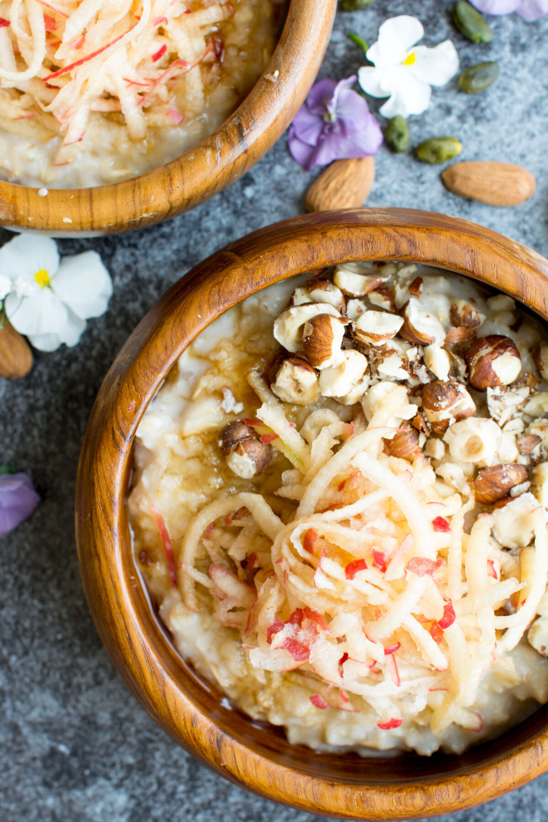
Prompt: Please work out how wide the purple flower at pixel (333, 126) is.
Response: roughly 2 cm

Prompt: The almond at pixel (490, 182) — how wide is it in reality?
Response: roughly 1 cm

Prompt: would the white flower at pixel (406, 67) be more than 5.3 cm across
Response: no

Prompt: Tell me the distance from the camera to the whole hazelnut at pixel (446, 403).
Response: roughly 22 cm

